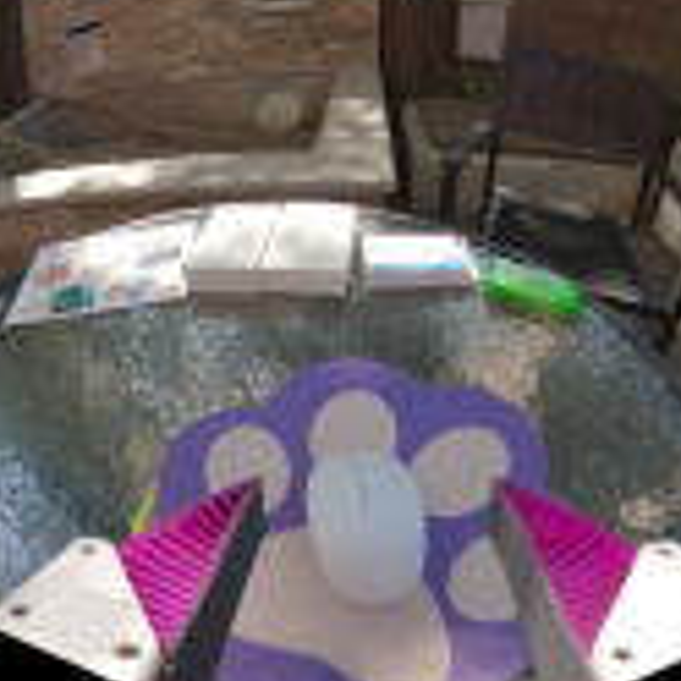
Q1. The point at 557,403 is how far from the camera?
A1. Around 0.34 meters.

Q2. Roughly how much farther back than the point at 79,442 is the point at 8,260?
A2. Around 1.18 meters.

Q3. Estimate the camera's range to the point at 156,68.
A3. Around 2.64 meters.

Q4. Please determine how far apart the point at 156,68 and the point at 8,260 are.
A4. Around 1.87 meters.

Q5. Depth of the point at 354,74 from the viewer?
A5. Around 2.35 meters.

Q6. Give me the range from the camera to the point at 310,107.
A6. Around 2.79 meters.

